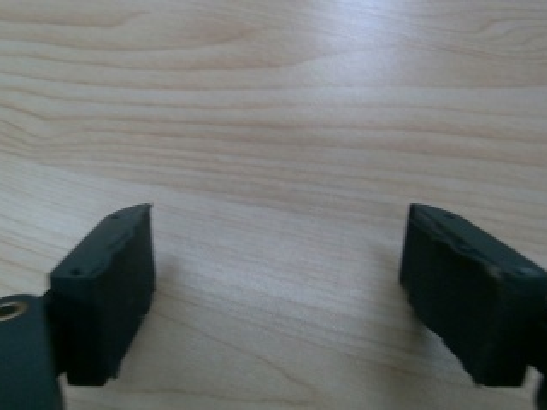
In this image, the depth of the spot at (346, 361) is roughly 9.8 centimeters.
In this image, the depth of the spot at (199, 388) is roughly 9.3 centimeters.
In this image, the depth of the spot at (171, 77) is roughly 14.3 centimeters.
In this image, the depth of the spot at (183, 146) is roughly 12.8 centimeters.
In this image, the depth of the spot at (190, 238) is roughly 11.2 centimeters.
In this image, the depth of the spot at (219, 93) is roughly 14.0 centimeters.
